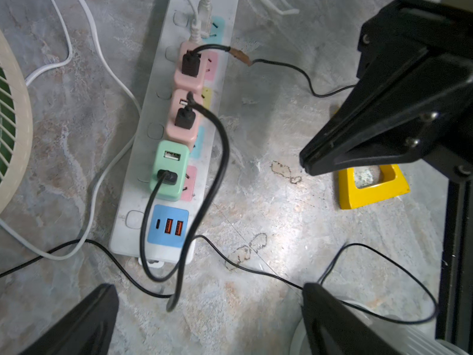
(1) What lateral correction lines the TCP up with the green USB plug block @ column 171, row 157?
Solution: 2.9 cm to the left
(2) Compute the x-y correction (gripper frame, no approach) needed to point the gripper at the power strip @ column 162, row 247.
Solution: 4.4 cm to the left, 4.9 cm down
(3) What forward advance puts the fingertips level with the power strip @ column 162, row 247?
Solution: 7.7 cm
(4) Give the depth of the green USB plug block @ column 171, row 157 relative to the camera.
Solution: 15.4 cm
